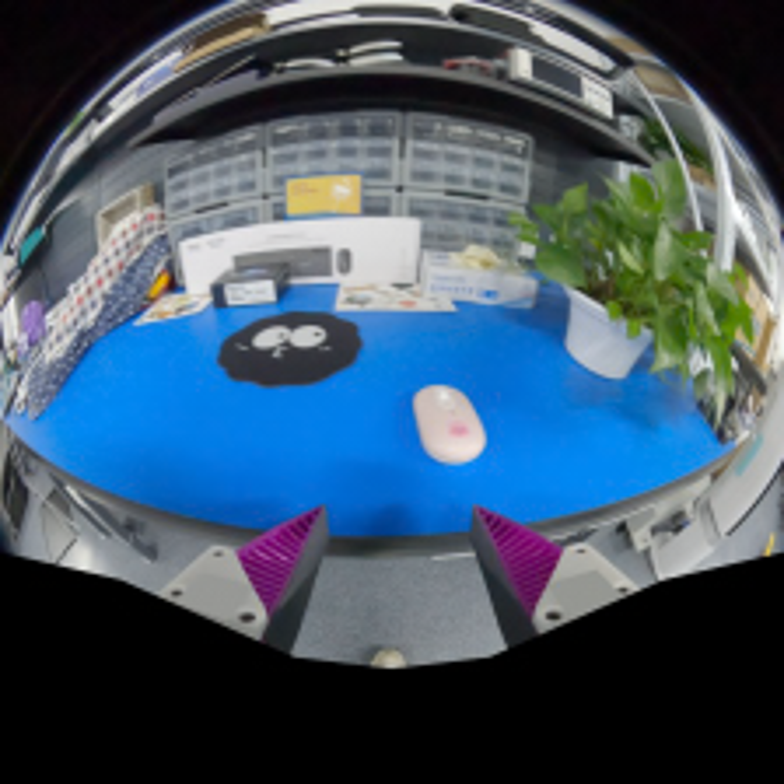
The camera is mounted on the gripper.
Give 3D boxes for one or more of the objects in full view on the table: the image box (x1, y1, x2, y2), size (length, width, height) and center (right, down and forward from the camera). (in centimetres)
- pink computer mouse: [413, 385, 486, 466], [8.5, 5.5, 3.2], [5.0, 3.2, 28.4] cm

